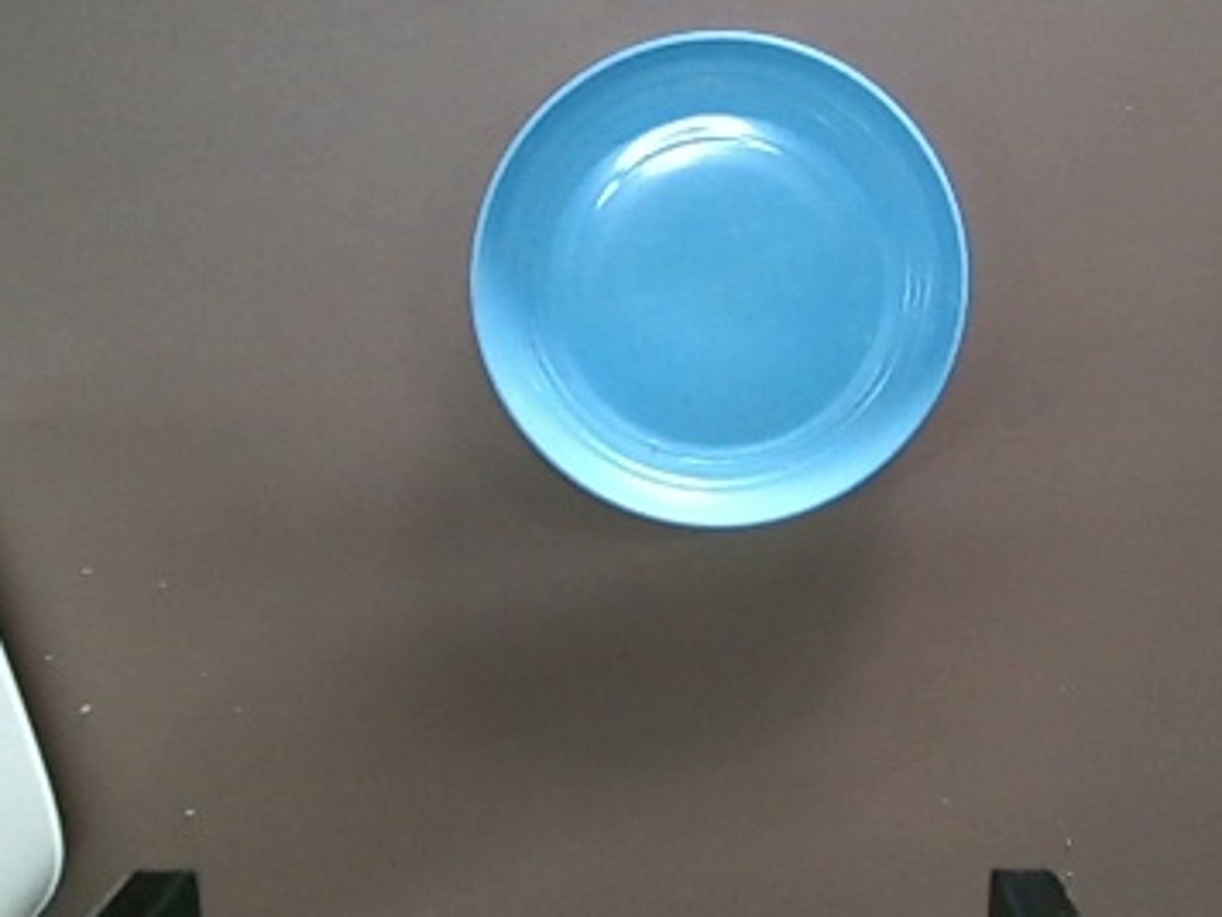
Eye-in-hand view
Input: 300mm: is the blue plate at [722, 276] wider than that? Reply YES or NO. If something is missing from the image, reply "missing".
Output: NO
